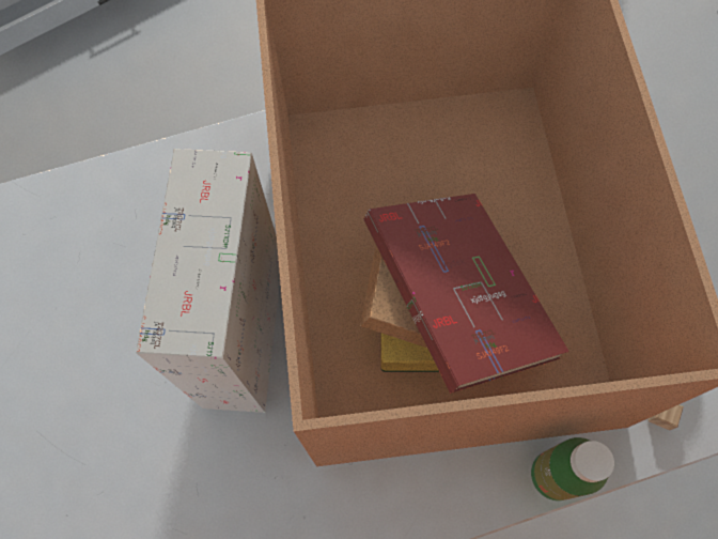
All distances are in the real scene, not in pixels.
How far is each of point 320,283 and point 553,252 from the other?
248 millimetres

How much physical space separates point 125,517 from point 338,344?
0.256 meters

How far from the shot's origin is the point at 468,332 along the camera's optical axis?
59.3cm

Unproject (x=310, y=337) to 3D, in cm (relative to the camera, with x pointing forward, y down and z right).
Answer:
(70.1, 6.9, -4.9)

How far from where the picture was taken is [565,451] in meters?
0.566

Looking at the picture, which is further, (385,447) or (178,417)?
(178,417)

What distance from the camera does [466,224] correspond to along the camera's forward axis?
666 millimetres

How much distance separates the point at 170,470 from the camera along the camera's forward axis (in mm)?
657

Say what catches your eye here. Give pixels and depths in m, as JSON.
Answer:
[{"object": "bottle", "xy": [572, 468], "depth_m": 0.553}, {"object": "box", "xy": [214, 282], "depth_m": 0.499}, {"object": "book", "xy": [464, 290], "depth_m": 0.618}]

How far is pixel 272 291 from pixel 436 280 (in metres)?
0.169

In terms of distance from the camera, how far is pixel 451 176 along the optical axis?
767 millimetres

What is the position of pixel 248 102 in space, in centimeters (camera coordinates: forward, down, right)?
(188.6, -45.6, -30.1)

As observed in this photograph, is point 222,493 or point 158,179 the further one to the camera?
point 158,179

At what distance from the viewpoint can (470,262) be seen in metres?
0.640

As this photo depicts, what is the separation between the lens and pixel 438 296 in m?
0.604

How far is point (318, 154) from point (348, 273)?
0.484 ft

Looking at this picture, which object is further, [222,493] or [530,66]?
[530,66]

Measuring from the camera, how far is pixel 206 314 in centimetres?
49.0
